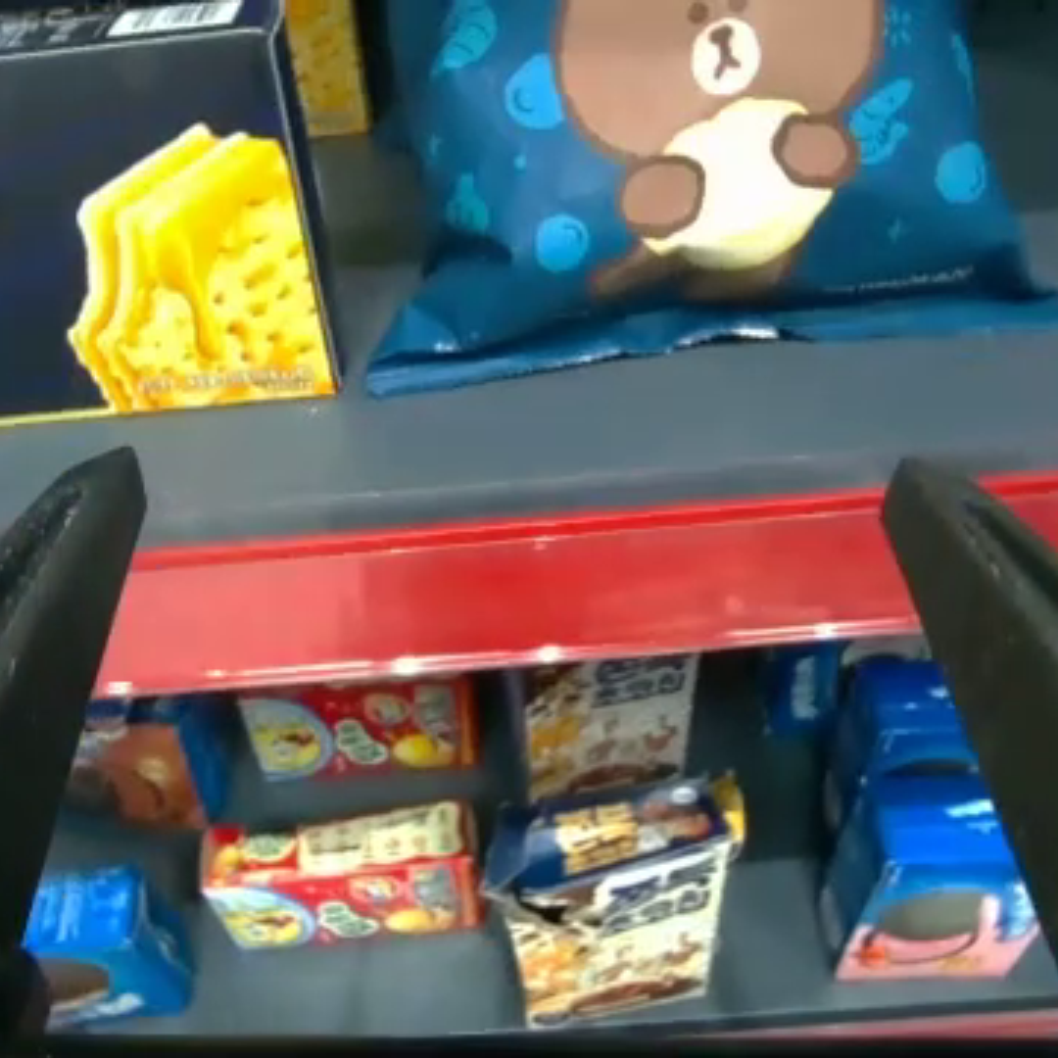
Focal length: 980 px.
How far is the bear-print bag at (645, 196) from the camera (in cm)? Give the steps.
Physical span: about 16.0 cm
Edges: (424, 196), (1000, 196)
Span in pixels = 1000 - 424 = 576 px
Depth = focal length * physical span / span in pixels = 980 * 16.0 / 576 = 27.2 cm
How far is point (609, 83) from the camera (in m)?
0.253
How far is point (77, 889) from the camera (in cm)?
53.4
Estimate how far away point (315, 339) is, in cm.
28.1
